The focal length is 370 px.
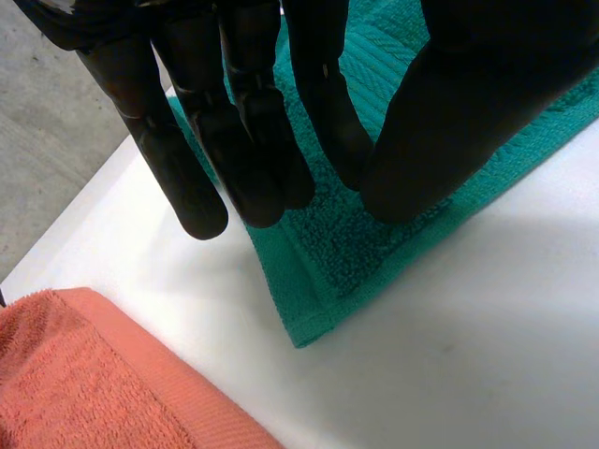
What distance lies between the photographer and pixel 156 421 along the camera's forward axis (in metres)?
0.12

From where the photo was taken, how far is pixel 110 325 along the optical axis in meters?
0.19

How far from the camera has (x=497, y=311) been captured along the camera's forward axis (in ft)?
0.30

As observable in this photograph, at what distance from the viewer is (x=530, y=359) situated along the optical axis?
0.08 m

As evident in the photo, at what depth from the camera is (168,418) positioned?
0.12 metres

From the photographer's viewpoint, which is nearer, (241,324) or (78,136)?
(241,324)

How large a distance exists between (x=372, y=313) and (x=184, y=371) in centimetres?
7.5

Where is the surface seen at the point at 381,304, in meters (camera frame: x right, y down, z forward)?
(0.025, 0.023, 0.111)

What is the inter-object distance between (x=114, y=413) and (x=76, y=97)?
0.55m

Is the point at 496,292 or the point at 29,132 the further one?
the point at 29,132

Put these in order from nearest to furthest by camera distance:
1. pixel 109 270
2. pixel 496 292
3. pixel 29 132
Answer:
1. pixel 496 292
2. pixel 109 270
3. pixel 29 132

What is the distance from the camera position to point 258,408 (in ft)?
0.36

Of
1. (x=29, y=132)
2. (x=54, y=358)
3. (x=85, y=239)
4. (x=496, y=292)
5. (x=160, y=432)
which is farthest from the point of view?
(x=29, y=132)

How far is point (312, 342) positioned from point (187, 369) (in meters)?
0.05

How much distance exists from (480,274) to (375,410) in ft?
0.15

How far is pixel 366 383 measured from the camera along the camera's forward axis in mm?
97

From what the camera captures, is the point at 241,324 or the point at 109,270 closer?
the point at 241,324

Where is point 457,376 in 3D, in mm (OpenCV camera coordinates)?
(37, 36, 87)

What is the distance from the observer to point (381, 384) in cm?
9.5

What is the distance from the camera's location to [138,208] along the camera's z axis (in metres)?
0.30

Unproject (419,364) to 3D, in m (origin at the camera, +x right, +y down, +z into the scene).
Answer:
(0.030, 0.035, 0.093)

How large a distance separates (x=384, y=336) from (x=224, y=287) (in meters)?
0.08

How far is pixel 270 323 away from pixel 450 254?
6.5 cm
